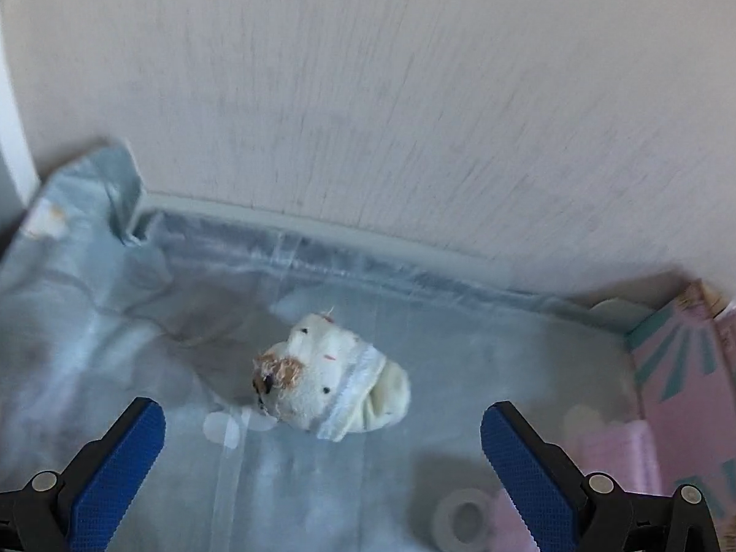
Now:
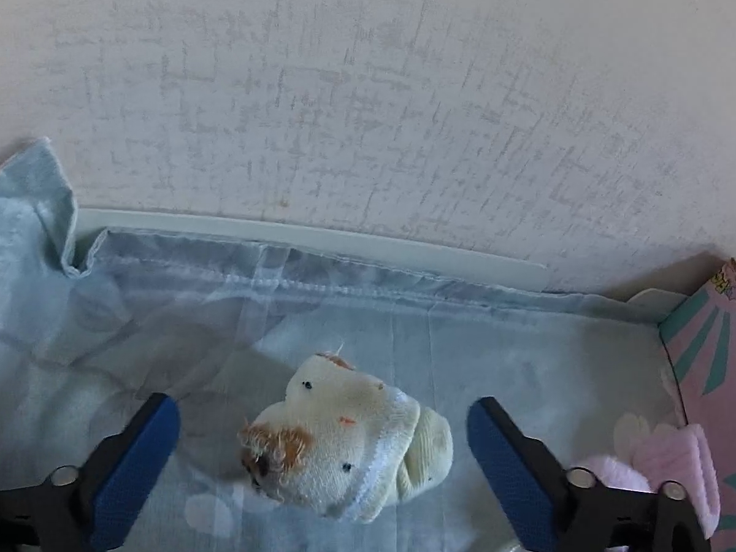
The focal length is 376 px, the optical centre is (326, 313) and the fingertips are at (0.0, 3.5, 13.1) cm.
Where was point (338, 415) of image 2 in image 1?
[324, 353]
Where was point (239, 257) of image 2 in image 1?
[263, 240]
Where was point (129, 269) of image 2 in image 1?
[175, 243]
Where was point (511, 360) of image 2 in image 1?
[474, 344]
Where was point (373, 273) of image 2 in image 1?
[364, 260]
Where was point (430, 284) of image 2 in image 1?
[408, 273]
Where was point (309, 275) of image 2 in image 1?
[315, 259]
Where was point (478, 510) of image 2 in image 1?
[432, 455]
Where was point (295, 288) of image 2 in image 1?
[304, 268]
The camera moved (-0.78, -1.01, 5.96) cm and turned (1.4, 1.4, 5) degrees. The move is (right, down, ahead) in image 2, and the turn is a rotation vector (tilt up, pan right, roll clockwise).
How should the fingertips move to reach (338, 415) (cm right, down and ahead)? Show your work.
In image 1: (324, 353)
Lens distortion: small
Corrected for the turn = (324, 353) rotated by (-1.4, -1.4, -5) degrees = (319, 363)
Parallax in y = 363 - 415 = -52 px
Pixels from centre = 363 - 313 = 50 px
Depth = (focal length × move down - pixels from centre × move ahead) / parallax = (376 × (-1.01) - 50 × 5.96) / (-52) = (-379.76 - 298) / (-52) = -677.76 / (-52) = 13.0 cm
Right of the camera = (x - centre x) × depth / focal length = (338 - 326) × 13.0 / 376 = 0.4 cm
Down from the camera = (y - centre y) × depth / focal length = (415 - 313) × 13.0 / 376 = 3.5 cm
Offset = (right, down, depth) - fingertips = (0.4, 3.5, 13.0) - (0.0, 3.5, 13.1) = (0.4, 0.0, -0.1) cm
Would the fingertips close on that exact spot? yes
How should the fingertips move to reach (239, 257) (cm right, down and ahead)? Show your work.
In image 1: (263, 240)
Lens distortion: small
Corrected for the turn = (263, 240) rotated by (-1.4, -1.4, -5) degrees = (248, 255)
Parallax in x = 248 - 239 = 9 px, too small to triangulate
Depth by eye ≈ 19.2 cm
Right of the camera ≈ -4.6 cm
Down from the camera ≈ -3.0 cm
Offset = (right, down, depth) - fingertips = (-4.6, -3.0, 19.2) - (0.0, 3.5, 13.1) = (-4.6, -6.5, 6.1) cm
Would the fingertips close on that exact spot? no
